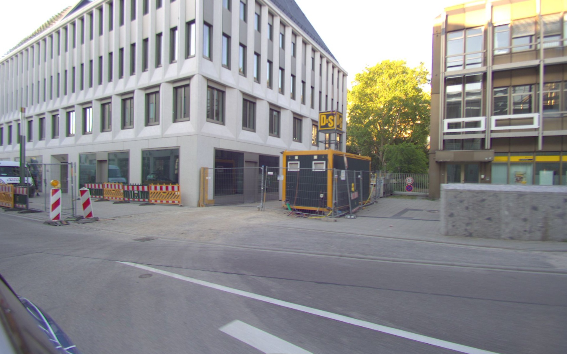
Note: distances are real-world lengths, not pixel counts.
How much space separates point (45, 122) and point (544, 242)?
31.7 m

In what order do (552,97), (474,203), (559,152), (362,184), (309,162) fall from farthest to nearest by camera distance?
1. (552,97)
2. (559,152)
3. (362,184)
4. (309,162)
5. (474,203)

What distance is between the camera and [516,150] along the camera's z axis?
709 inches

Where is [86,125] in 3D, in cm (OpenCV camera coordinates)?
(-1427, -364, 2178)

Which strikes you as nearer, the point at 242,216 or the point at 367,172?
the point at 242,216

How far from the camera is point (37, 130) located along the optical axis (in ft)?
84.7

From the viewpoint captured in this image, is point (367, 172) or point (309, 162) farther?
point (367, 172)

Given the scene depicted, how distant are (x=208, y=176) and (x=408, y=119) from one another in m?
47.9

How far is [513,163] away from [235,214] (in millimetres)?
17811

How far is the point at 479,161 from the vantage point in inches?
748

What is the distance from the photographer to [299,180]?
13280 mm

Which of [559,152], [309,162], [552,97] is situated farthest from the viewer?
[552,97]

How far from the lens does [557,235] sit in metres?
6.82

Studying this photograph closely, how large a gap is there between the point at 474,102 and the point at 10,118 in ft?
134

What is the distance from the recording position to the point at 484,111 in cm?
1887

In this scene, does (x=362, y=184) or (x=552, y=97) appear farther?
(x=552, y=97)

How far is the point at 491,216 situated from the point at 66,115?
2755 cm

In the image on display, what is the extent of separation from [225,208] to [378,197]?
40.1 feet

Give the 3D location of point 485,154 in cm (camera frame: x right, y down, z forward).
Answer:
(1233, -125, 1762)

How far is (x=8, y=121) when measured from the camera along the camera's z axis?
29.3 m

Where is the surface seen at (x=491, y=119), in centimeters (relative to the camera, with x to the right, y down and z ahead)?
(1280, -334, 1778)

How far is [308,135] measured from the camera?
82.7 ft

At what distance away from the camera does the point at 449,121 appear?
18811mm
